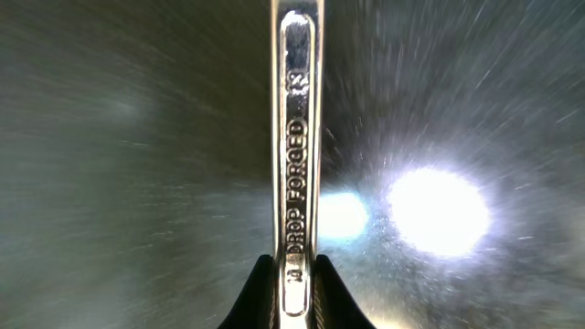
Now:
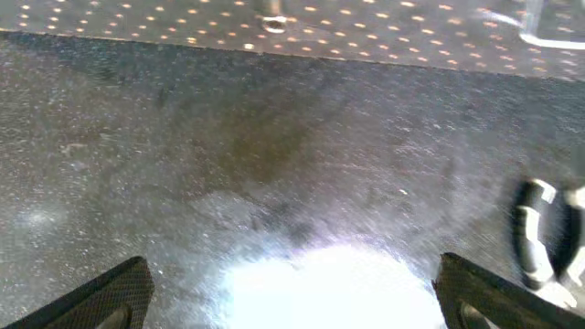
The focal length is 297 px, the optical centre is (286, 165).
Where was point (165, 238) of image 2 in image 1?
[565, 178]
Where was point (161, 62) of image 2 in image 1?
out of view
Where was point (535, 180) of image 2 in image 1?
out of view
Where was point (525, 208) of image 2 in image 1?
out of view
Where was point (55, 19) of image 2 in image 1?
out of view
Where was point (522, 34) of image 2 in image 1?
out of view
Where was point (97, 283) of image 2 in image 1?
on the gripper
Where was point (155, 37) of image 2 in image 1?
out of view
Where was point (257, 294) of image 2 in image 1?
out of view
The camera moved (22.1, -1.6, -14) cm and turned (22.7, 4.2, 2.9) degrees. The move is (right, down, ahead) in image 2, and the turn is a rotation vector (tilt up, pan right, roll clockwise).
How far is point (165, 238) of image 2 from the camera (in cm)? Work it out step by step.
Same point in image 1: (565, 178)
Lens distortion: small
Corrected for the turn = (565, 178) rotated by (-22.7, -4.2, -2.9) degrees = (552, 285)
Disparity in x = 552 - 165 = 387 px
Pixels from centre = 552 - 286 = 266 px
Depth = (focal length × move right - pixels from centre × move ahead) / disparity = (297 × 22.1 - 266 × (-14)) / 387 = (6563.7 - (-3724)) / 387 = 10287.7 / 387 = 26.6 cm
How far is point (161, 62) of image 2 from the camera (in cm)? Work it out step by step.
Same point in image 1: out of view, so can't triangulate
Depth ≈ 28.2 cm
